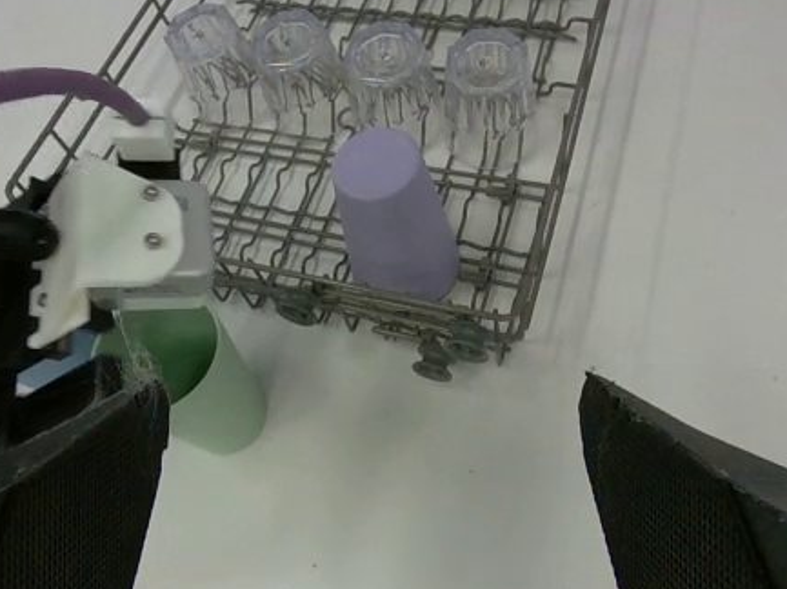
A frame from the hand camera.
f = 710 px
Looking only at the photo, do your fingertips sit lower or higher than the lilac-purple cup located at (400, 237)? The fingertips are lower in the photo.
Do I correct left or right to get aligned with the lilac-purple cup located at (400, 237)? Pretty sure it's right.
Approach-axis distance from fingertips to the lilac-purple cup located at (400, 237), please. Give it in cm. 26.0 centimetres more.
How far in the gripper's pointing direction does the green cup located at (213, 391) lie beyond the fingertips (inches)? Around 6.2 inches forward.
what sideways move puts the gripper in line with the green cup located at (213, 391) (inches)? 3.9 inches left or so.
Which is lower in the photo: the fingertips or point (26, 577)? In the photo, point (26, 577) appears lower than the fingertips.
